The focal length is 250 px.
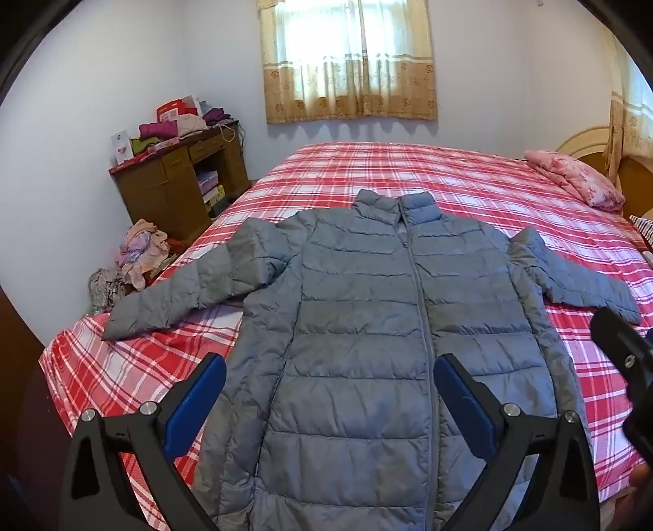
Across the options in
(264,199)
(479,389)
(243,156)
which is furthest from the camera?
(243,156)

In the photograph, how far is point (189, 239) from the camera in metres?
1.633

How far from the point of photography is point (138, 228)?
1374mm

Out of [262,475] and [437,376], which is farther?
[262,475]

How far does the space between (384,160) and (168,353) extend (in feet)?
3.213

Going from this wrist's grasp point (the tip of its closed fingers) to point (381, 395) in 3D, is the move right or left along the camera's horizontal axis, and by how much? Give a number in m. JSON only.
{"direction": "right", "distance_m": 0.055}

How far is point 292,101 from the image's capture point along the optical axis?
69.97 inches

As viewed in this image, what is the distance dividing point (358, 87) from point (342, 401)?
2.198 meters

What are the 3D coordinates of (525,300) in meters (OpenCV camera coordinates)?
(0.292, 0.030, 0.293)

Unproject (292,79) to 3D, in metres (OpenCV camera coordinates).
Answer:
(-0.308, -1.707, 1.641)

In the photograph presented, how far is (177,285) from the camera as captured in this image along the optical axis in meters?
0.399

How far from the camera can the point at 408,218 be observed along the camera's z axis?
50.1cm

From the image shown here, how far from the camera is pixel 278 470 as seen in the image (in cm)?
19.6

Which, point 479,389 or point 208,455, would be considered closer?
point 479,389

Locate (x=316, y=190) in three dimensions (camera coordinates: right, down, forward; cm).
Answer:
(-3.6, -26.2, 70.7)

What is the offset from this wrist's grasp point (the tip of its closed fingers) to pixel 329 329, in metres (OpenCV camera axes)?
(0.001, 0.026, 0.178)

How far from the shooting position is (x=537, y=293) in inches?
11.47

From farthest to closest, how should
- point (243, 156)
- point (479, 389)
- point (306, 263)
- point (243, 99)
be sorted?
point (243, 156) > point (243, 99) > point (306, 263) > point (479, 389)

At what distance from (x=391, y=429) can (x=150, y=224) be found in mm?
1887

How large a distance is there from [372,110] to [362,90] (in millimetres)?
197

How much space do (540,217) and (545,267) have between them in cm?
34.5

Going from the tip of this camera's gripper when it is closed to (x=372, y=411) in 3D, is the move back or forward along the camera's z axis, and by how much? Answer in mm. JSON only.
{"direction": "forward", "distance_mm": 99}

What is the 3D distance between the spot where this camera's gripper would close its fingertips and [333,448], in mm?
150

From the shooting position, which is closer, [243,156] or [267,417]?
[267,417]

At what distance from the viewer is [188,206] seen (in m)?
1.563

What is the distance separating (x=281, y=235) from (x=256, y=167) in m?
2.200

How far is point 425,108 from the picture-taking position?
1606 mm
